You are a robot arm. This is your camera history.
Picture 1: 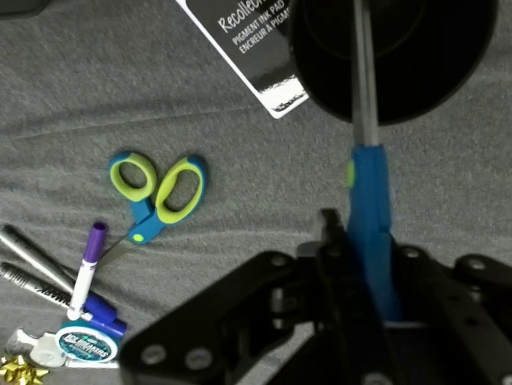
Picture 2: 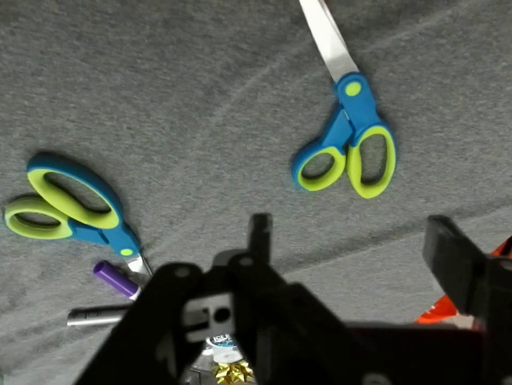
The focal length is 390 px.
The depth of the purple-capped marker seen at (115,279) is 383mm.
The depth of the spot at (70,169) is 280mm.
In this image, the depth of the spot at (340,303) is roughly 540mm.
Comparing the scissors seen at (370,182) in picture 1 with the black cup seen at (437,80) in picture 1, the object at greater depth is the black cup.
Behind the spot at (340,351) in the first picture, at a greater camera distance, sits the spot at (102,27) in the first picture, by 224mm.
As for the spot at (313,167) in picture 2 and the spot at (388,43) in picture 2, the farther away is the spot at (313,167) in picture 2.
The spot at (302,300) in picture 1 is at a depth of 121mm.
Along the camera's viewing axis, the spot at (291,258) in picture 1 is 121mm out.
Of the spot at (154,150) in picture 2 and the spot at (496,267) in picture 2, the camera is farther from the spot at (154,150) in picture 2.
